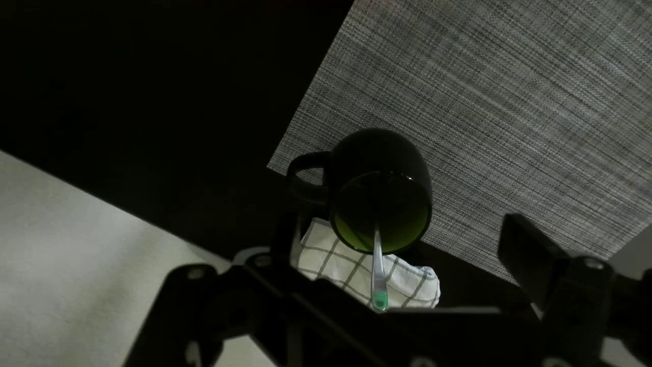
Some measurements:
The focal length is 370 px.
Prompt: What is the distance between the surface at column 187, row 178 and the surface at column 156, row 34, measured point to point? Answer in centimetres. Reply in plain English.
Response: Around 15.2 centimeters.

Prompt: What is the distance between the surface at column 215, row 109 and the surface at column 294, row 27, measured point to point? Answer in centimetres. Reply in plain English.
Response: Around 11.5 centimeters.

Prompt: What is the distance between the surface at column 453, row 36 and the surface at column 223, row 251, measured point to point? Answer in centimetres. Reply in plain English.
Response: Around 36.0 centimeters.

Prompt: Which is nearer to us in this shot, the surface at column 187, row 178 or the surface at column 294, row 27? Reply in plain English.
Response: The nearer one is the surface at column 294, row 27.

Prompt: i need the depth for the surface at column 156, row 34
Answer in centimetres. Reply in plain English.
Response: Roughly 34.8 centimeters from the viewpoint.

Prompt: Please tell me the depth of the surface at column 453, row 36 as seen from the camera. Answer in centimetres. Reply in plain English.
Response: Maybe 34.8 centimeters.

